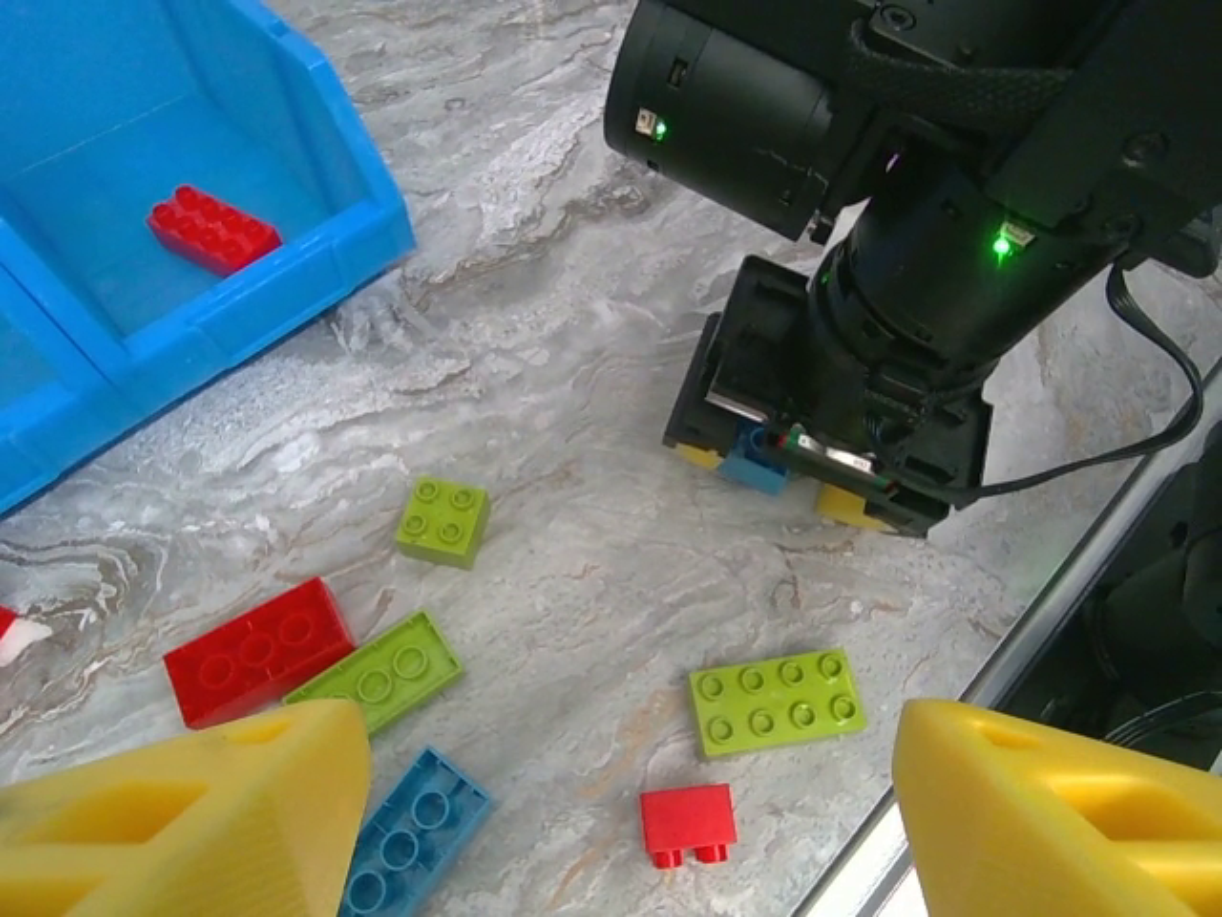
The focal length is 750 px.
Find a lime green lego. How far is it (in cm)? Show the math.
Position in the image: (795, 698)
Endpoints: (695, 715), (855, 689)
Apparent span = sqrt((855 - 695)^2 + (715 - 689)^2) = 162 px
Real span ≈ 6.3 cm
Distance from the camera = focal length * real span / apparent span = 750 * 6.3 / 162 = 29.2 cm
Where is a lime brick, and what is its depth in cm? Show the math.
Position in the image: (443, 524)
Endpoints: (433, 560), (453, 483)
Apparent span = sqrt((453 - 433)^2 + (560 - 483)^2) = 80 px
Real span ≈ 3.4 cm
Distance from the camera = focal length * real span / apparent span = 750 * 3.4 / 80 = 31.9 cm
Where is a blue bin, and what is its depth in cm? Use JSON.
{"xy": [134, 100], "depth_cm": 44.9}
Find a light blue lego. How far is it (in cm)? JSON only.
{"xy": [417, 831], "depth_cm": 26.3}
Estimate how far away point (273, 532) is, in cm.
33.6
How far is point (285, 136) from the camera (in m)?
0.397
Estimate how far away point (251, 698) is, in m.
0.283
